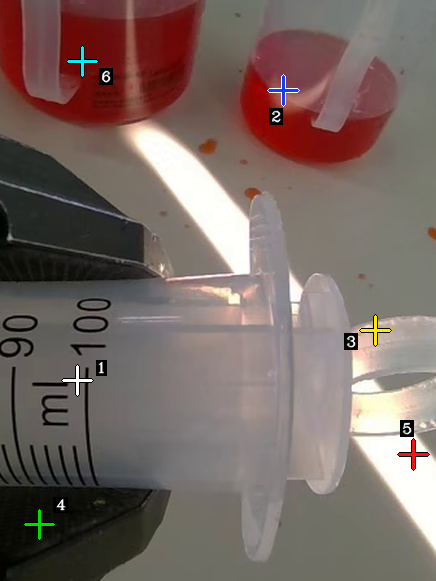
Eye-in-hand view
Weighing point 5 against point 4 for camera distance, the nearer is point 4.
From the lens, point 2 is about 216 millimeters away.
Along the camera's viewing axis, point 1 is 71 millimeters out.
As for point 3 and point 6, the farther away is point 6.
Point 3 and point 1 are 47 millimeters apart.
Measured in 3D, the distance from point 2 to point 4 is 195 millimeters.
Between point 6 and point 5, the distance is 182 millimeters.
